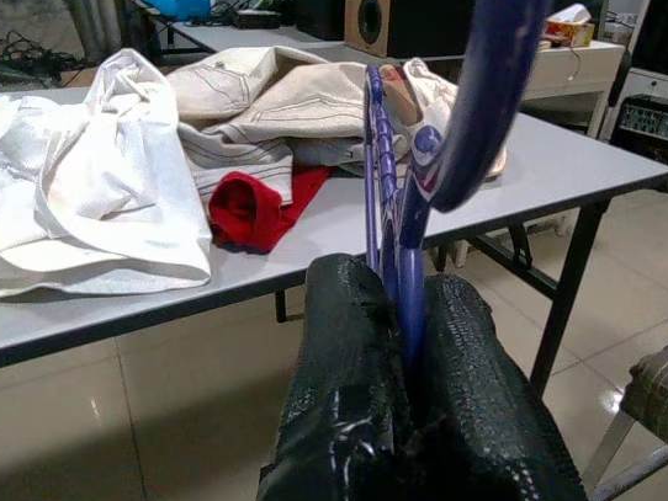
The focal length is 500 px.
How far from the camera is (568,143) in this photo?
71.9cm

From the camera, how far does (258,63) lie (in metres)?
0.621

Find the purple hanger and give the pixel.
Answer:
(422, 163)

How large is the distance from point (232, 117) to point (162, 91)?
0.252ft

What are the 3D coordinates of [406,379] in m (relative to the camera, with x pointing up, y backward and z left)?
(-0.019, -0.073, -0.011)

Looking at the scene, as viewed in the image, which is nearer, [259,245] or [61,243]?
[61,243]

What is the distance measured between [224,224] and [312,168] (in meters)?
0.167

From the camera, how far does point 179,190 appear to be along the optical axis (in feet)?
1.414

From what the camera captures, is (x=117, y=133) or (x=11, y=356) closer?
(x=11, y=356)

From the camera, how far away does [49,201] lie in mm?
375

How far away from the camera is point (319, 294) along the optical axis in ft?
0.259

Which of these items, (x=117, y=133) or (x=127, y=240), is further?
(x=117, y=133)

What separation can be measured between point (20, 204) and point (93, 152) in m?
0.068

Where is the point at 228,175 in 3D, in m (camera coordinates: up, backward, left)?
(0.063, -0.421, 0.088)

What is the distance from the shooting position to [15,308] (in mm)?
363

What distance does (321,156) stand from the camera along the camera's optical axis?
1.807ft

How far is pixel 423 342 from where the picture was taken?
7.4 centimetres
